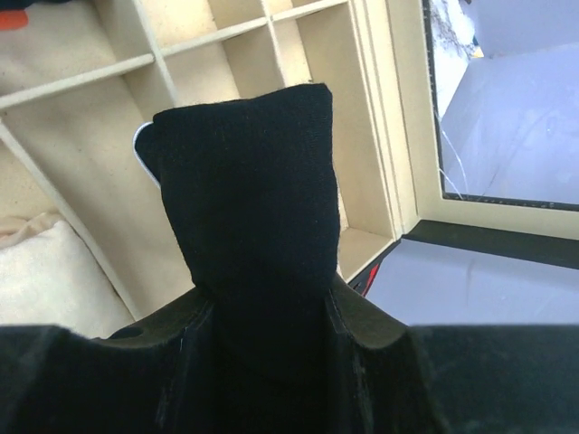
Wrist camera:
Which is closest to the camera between the spot at pixel (442, 164) and the underwear at (246, 181)?
(A) the underwear at (246, 181) (B) the spot at pixel (442, 164)
Answer: A
How long would a straight line from the spot at pixel (504, 231) to the underwear at (246, 181) be?
(A) 578 millimetres (B) 350 millimetres (C) 128 millimetres (D) 212 millimetres
Answer: D
How much farther into the scene does the spot at pixel (317, 70) lie than the spot at pixel (488, 382)?
(A) 188 millimetres (B) 822 millimetres (C) 393 millimetres
Answer: A
Which one is more distant from the lens: the spot at pixel (254, 69) or the spot at pixel (504, 231)?
(A) the spot at pixel (254, 69) (B) the spot at pixel (504, 231)
Answer: B
Out of the spot at pixel (408, 130) and the spot at pixel (413, 322), which is closer in?
(A) the spot at pixel (408, 130) (B) the spot at pixel (413, 322)
Answer: A
I want to know how far the spot at pixel (317, 70) is from the spot at pixel (413, 322).
(A) 71 millimetres (B) 125 millimetres (C) 40 millimetres (D) 220 millimetres
Answer: D
